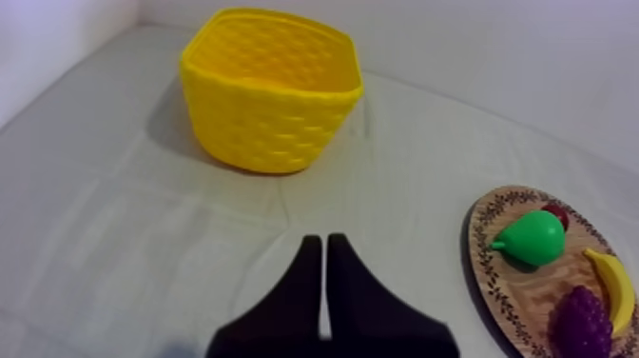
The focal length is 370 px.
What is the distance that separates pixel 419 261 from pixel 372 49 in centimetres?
44.2

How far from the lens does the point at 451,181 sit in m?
0.493

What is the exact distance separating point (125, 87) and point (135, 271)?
0.322 meters

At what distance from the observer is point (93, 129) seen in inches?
15.93

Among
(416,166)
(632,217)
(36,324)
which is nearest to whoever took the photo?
(36,324)

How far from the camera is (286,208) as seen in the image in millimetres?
388

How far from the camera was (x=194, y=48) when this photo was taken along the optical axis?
37.0 cm

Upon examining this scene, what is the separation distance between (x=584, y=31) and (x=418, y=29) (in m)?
0.362

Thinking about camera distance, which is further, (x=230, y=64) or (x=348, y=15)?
(x=348, y=15)

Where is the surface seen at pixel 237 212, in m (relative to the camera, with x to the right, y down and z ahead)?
(-0.083, 0.031, 0.366)

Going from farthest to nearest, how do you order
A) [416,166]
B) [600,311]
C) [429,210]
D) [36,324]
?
[416,166] → [429,210] → [600,311] → [36,324]

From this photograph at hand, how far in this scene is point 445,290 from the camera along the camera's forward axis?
13.73 inches

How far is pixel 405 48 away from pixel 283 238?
0.469 m

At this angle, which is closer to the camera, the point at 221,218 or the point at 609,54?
the point at 221,218

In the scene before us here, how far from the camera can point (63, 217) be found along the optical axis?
0.994ft

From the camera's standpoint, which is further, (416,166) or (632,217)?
(632,217)

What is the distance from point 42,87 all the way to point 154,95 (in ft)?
0.616

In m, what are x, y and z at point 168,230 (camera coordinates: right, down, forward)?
(-0.143, 0.047, 0.329)

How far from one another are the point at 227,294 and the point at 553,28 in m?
0.727

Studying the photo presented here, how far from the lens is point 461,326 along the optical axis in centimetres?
31.8

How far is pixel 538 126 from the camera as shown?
0.708m

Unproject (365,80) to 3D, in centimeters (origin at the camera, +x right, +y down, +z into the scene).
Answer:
(8.7, -18.8, 66.3)

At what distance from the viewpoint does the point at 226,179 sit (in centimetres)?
39.8
